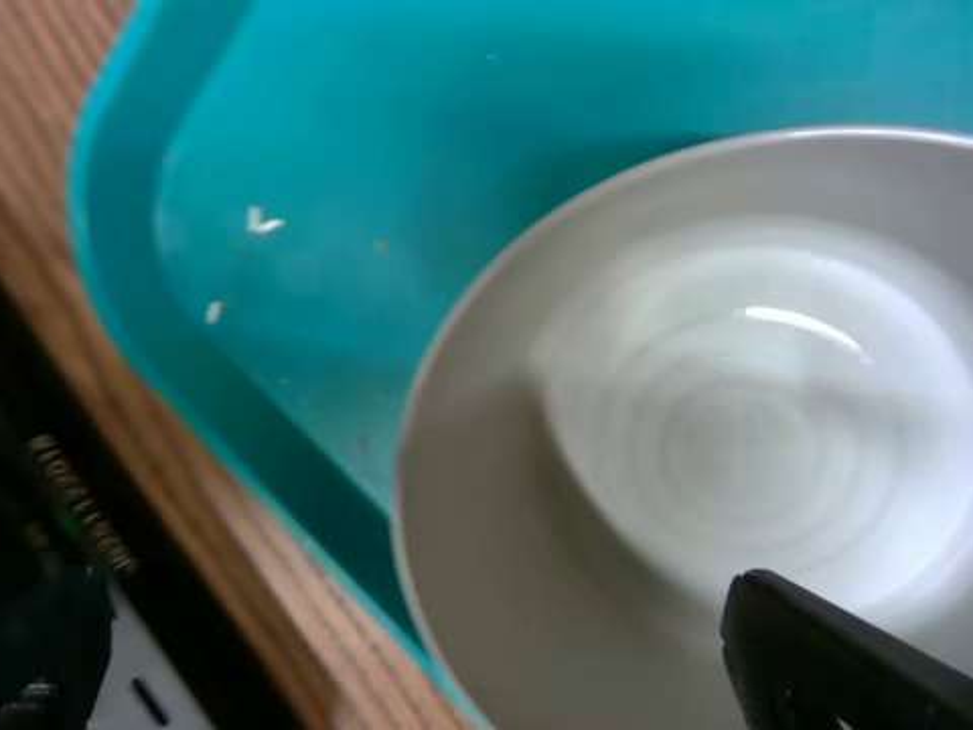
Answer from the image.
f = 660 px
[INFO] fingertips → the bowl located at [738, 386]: 0.084 metres
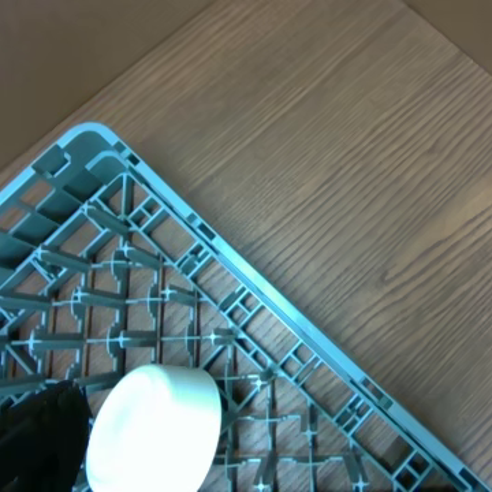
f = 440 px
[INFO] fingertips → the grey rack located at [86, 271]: 0.416 metres
